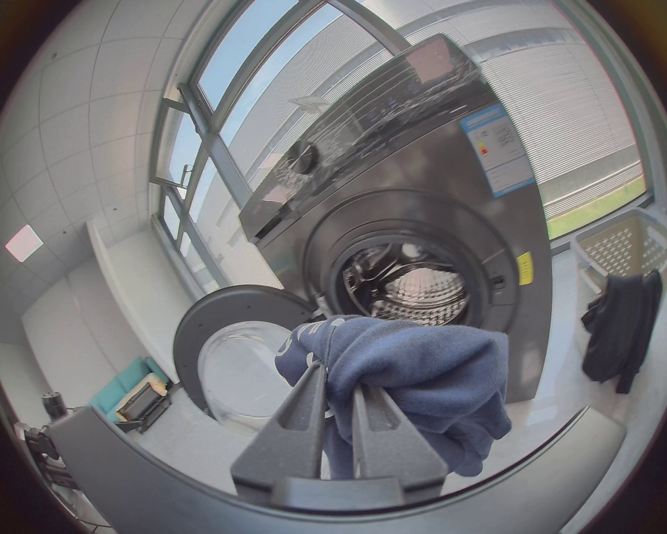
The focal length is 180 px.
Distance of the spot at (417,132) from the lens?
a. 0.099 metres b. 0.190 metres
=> b. 0.190 metres
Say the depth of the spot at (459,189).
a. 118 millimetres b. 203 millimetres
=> b. 203 millimetres
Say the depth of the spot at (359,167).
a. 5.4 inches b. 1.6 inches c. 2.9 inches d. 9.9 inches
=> d. 9.9 inches
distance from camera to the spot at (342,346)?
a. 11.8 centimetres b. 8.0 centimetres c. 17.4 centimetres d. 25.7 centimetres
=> b. 8.0 centimetres
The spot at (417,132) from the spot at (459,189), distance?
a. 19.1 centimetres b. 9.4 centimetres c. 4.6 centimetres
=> b. 9.4 centimetres
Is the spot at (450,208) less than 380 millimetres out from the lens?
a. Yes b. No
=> a. Yes
